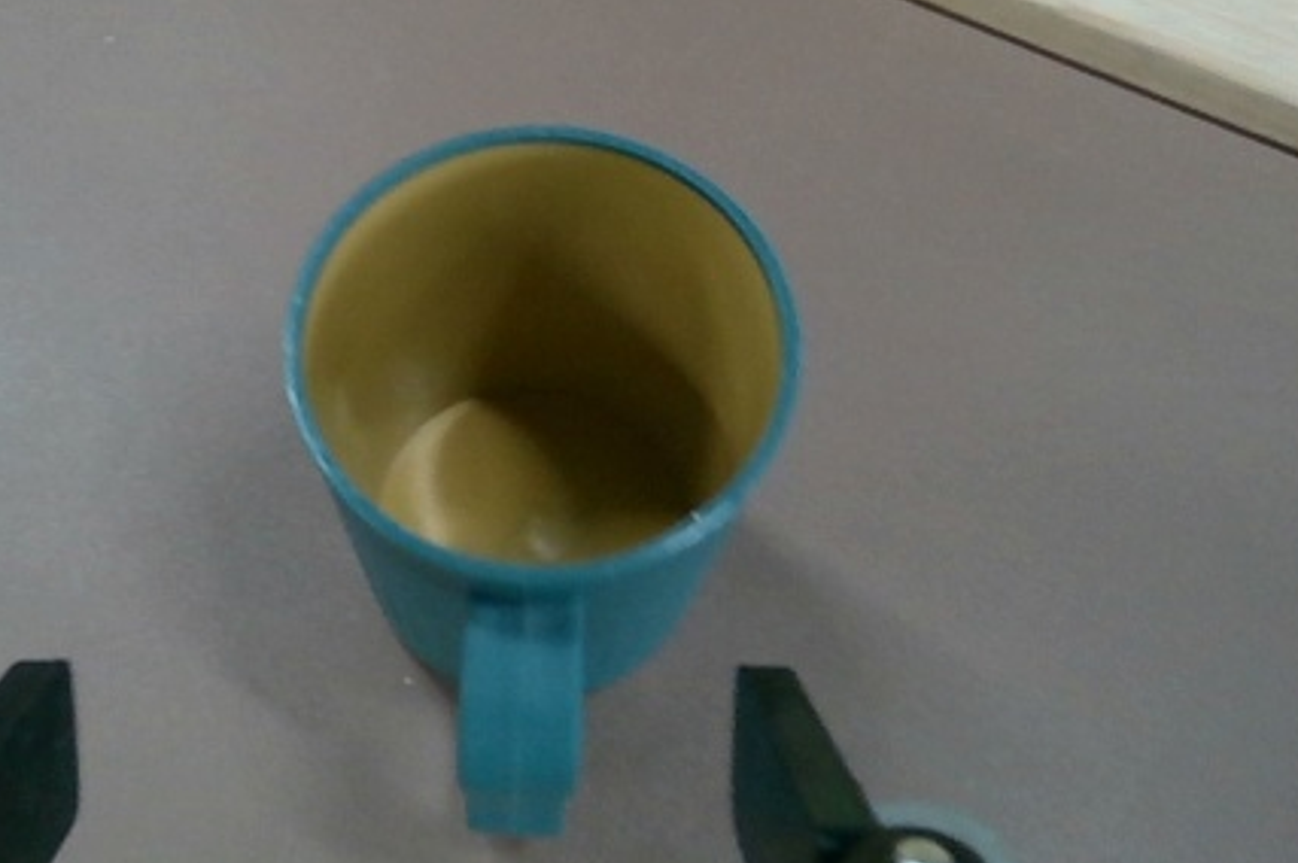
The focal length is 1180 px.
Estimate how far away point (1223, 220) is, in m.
0.311
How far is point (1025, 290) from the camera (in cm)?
30.1
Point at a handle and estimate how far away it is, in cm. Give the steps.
Pixel: (518, 764)
Opposite edges: (460, 717), (582, 717)
Size in the image = 582 - 460 = 122 px
Actual size ≈ 1.8 cm
Depth = focal length * actual size / size in the image = 1180 * 1.8 / 122 = 17.4 cm
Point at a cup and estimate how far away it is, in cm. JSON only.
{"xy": [545, 326], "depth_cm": 26.1}
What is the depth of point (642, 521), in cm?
27.0
